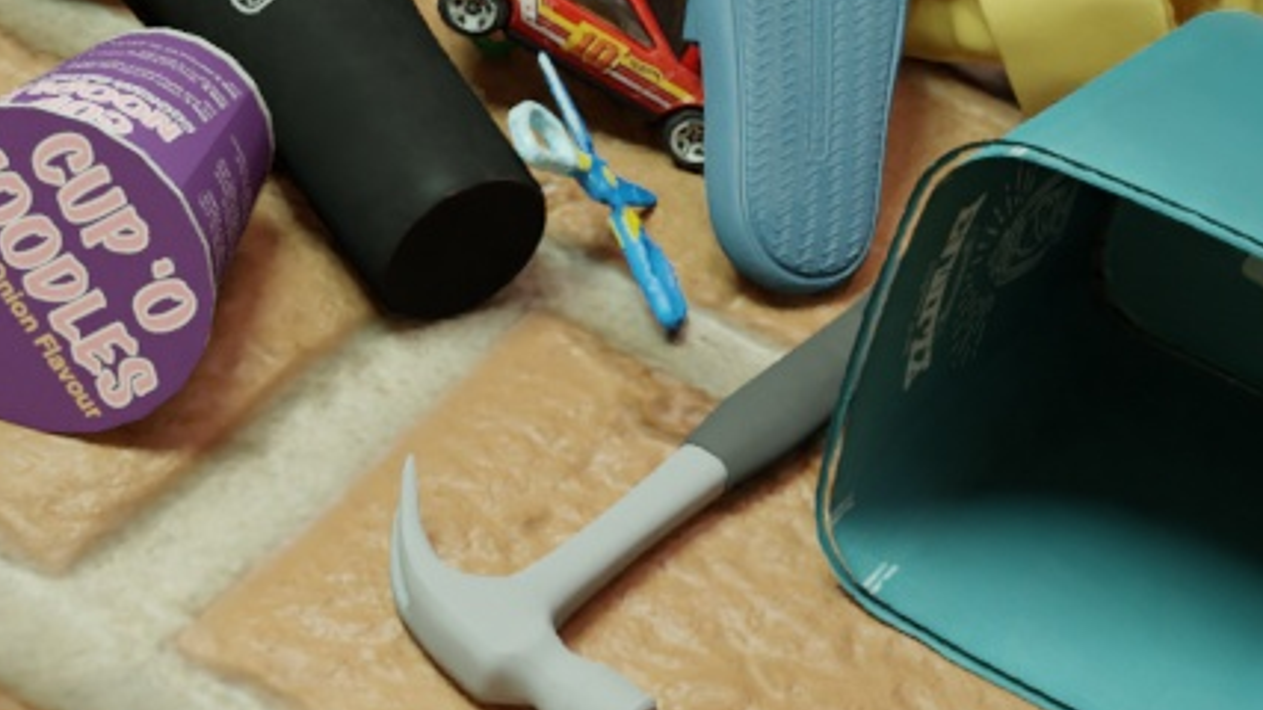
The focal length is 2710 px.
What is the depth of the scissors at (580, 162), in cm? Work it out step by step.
Opposite edges: (516, 104), (685, 326)
Real size across the line of sight ≈ 10.7 cm
Apparent size = √((685 − 516)² + (326 − 104)²) = 279 px
Distance from the camera = focal length × real size ÷ apparent size = 2710 × 10.7 ÷ 279 = 103.9 cm
